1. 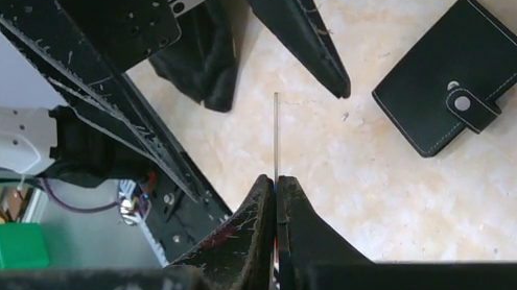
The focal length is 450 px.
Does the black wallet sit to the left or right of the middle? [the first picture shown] right
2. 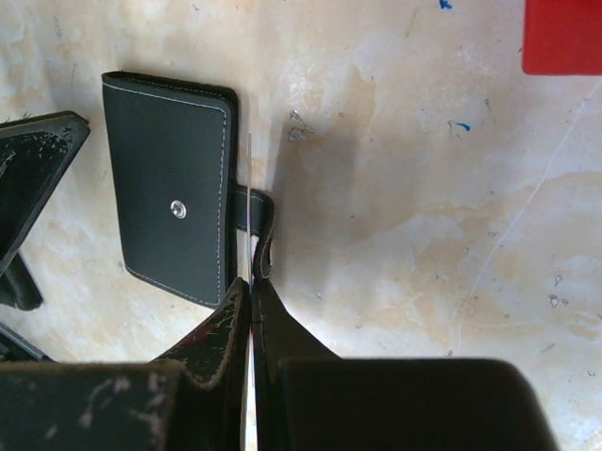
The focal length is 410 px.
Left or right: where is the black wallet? left
